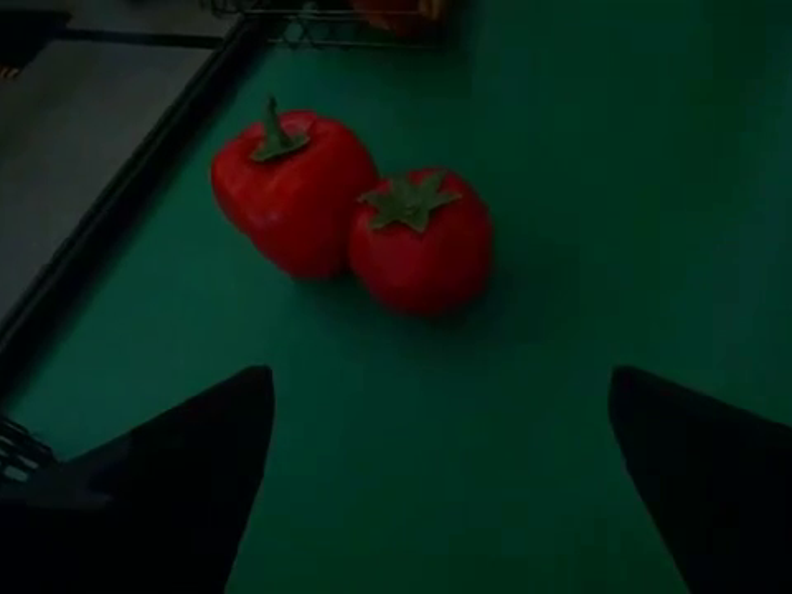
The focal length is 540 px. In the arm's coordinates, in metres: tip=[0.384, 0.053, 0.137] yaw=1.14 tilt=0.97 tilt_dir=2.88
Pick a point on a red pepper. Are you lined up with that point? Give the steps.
Red pepper: at (294, 170)
Spot straight below the gripper: (506, 525)
Error right in the picture ≈ -0.071 m
Error up in the picture ≈ 0.137 m
Picture right, in the arm's axes = (cos(yaw), sin(yaw)) = (cos(1.14), sin(1.14)) = (0.418, 0.909)
Picture up, in the arm's axes = (-sin(yaw), cos(yaw)) = (-0.909, 0.418)
Move = error right · picture right + error up · picture up = -0.071 · (0.418, 0.909) + 0.137 · (-0.909, 0.418) = (-0.154, -0.007) m
Goal = tip + move = (0.384, 0.053) + (-0.154, -0.007) = (0.230, 0.046) m
Length of the move = √((-0.154)² + (-0.007)²) = 0.154 m
Lined up (within 0.02 m)? 0.154 ≥ 0.02, so no
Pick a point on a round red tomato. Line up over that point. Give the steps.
Round red tomato: at (419, 241)
Spot straight below the gripper: (506, 525)
Error right in the picture ≈ -0.017 m
Error up in the picture ≈ 0.098 m
Picture right, in the arm's axes = (cos(yaw), sin(yaw)) = (cos(1.14), sin(1.14)) = (0.418, 0.909)
Picture up, in the arm's axes = (-sin(yaw), cos(yaw)) = (-0.909, 0.418)
Move = error right · picture right + error up · picture up = -0.017 · (0.418, 0.909) + 0.098 · (-0.909, 0.418) = (-0.096, 0.026) m
Goal = tip + move = (0.384, 0.053) + (-0.096, 0.026) = (0.288, 0.079) m
Length of the move = √((-0.096)² + 0.026²) = 0.099 m
Lined up to begin with (within 0.02 m)? 0.099 ≥ 0.02, so no
